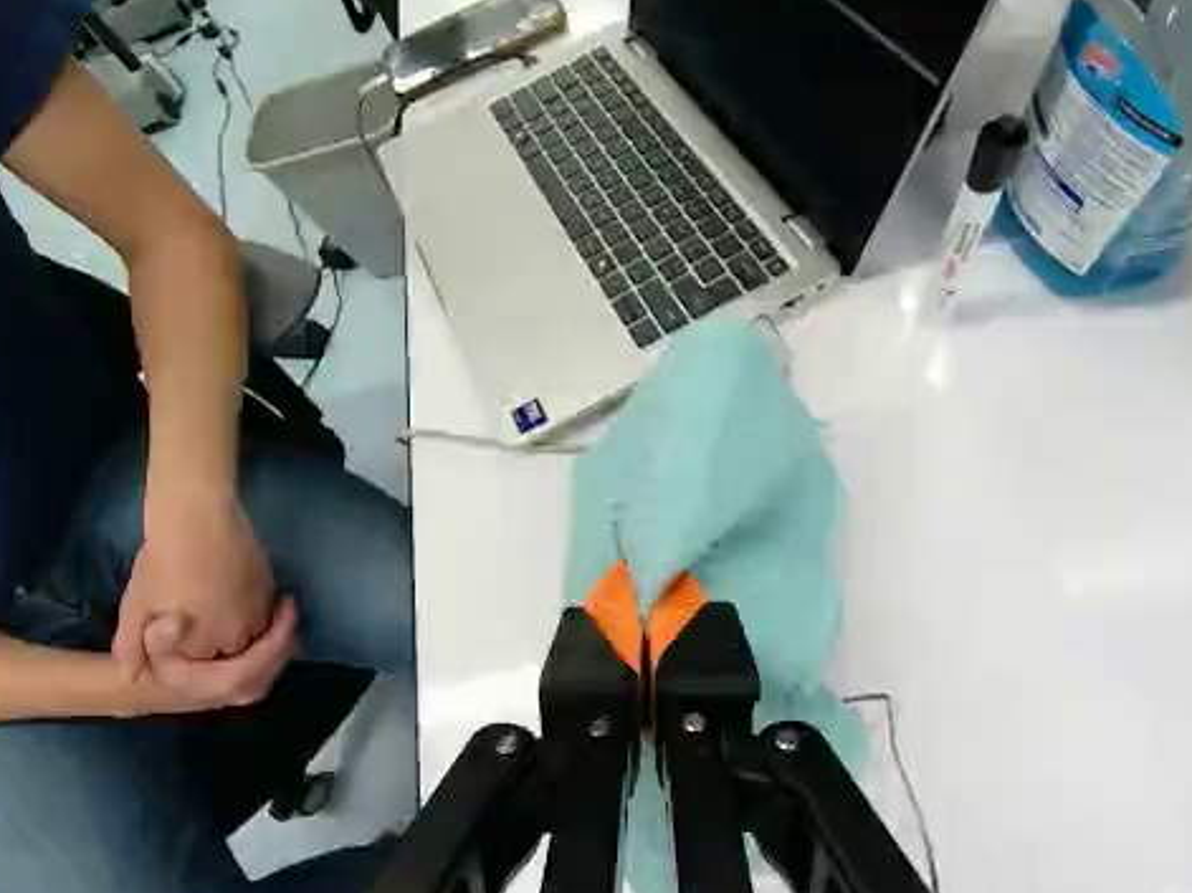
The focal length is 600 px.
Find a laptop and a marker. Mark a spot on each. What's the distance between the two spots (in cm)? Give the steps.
Laptop: pixel (699, 160), depth ≈ 40.1 cm
Marker: pixel (1003, 140), depth ≈ 23.6 cm
Gap in the image plane ≈ 13.0 cm
Depth gap = 40.1 - 23.6 = 16.5 cm
Distance = sqrt(gap in the image plane^2 + depth gap^2) = sqrt(13.0^2 + 16.5^2) = 21.0 cm
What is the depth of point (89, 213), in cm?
46.1
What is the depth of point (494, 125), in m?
0.453
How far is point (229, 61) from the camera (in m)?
2.161
